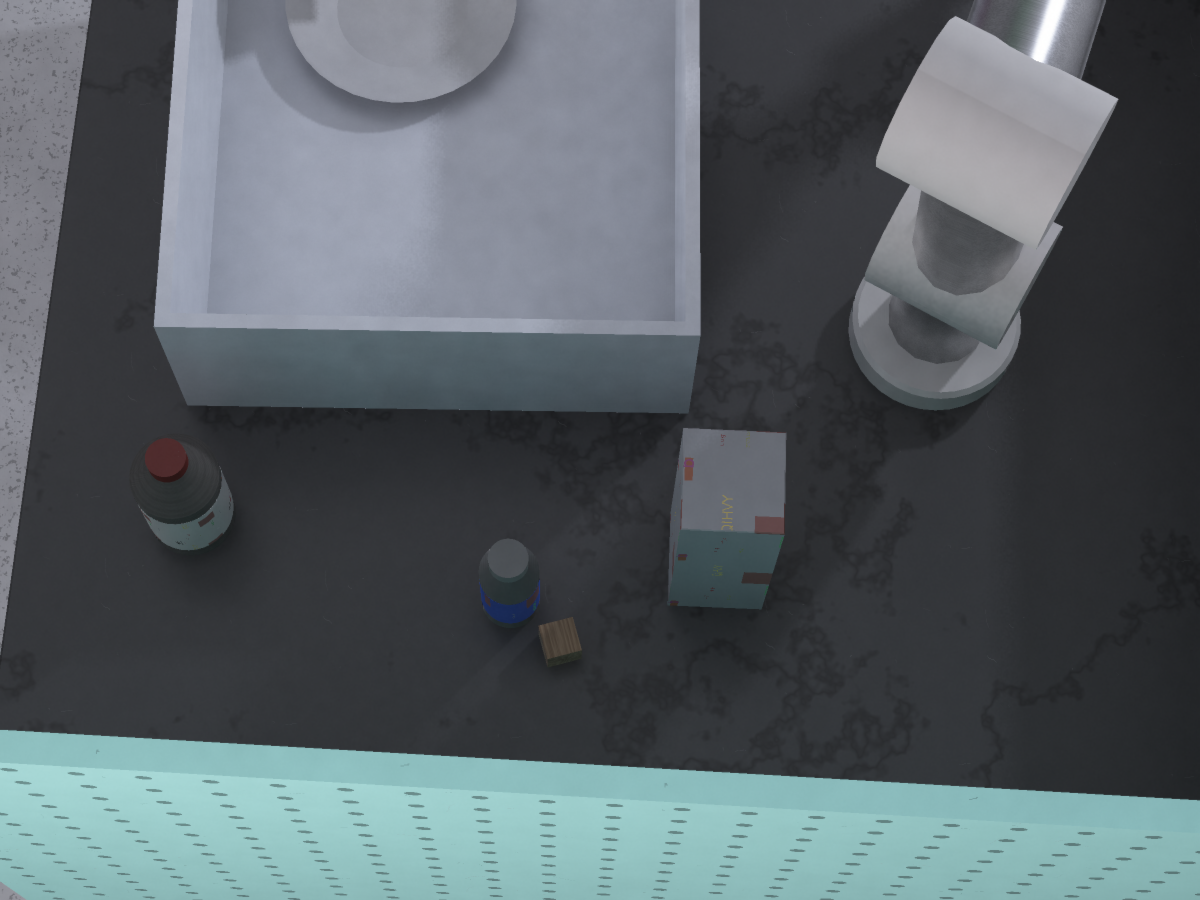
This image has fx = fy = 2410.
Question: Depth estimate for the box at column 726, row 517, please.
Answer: Its depth is about 1.69 m.

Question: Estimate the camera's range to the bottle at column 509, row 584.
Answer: Depth: 1.78 m.

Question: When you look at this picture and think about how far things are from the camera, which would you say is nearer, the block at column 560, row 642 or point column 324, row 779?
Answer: Point column 324, row 779 is in front.

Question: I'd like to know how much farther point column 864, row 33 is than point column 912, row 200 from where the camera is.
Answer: Point column 864, row 33 is 0.28 m farther back.

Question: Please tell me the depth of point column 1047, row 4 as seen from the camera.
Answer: Approximately 1.48 m.

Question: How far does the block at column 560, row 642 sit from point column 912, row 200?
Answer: My estimate is 0.43 m.

